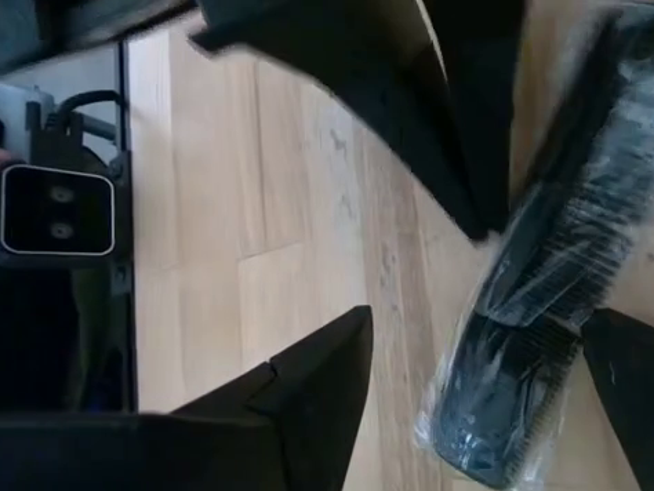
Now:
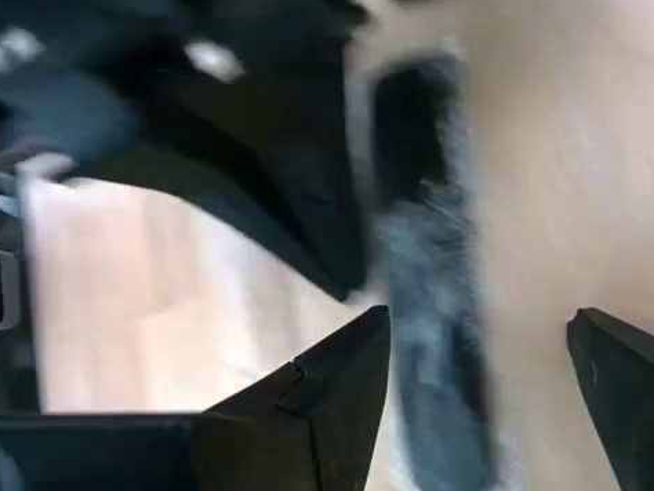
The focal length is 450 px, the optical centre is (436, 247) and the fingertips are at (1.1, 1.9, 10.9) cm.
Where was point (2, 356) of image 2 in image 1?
[98, 281]
